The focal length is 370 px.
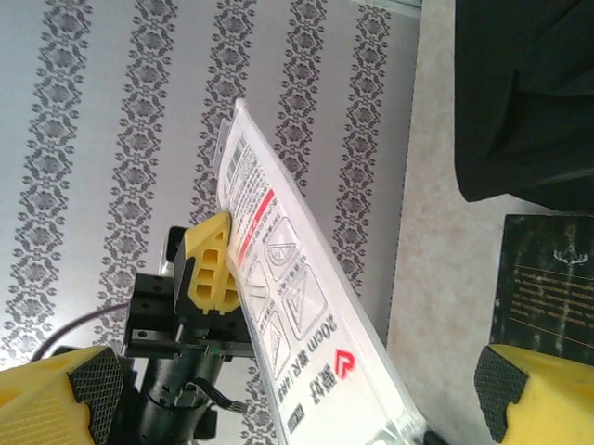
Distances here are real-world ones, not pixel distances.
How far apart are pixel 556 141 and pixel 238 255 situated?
21.7cm

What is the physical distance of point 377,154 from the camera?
722 millimetres

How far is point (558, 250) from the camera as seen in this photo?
323 mm

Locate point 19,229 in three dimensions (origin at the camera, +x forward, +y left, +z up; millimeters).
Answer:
(590, 453, -5)

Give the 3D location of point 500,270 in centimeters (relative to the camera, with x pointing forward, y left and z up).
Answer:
(37.4, -21.0, -4.5)

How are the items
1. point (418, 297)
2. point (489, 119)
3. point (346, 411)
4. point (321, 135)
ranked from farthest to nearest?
point (321, 135)
point (418, 297)
point (489, 119)
point (346, 411)

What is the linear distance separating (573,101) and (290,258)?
20.3 cm

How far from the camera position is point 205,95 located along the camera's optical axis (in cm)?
65.5

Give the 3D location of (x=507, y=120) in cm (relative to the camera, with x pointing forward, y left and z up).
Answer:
(27.8, -16.1, 8.1)

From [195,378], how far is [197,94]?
53.2cm

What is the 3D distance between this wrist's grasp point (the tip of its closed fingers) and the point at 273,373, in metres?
0.080

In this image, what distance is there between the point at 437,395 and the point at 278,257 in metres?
0.437

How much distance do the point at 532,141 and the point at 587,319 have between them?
156 mm

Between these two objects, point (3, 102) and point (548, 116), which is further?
point (3, 102)

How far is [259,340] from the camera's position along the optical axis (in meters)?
0.182

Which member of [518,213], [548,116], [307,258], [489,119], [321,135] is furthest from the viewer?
[321,135]

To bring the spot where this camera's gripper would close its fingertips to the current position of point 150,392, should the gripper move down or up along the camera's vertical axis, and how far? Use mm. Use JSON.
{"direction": "down", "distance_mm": 90}

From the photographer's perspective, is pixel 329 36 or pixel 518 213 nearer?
pixel 518 213

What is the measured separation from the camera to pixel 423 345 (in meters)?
0.545

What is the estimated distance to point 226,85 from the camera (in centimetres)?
66.3

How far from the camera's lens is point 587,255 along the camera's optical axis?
0.968 ft

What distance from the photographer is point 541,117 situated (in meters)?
0.247

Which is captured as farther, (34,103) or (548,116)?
(34,103)

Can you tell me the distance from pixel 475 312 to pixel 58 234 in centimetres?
64.4

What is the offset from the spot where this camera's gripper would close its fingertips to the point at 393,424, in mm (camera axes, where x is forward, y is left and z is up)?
(9, -27, -21)

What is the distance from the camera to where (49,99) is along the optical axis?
23.61 inches

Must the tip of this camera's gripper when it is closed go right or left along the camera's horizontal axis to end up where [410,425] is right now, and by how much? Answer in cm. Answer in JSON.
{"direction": "right", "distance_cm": 3.0}
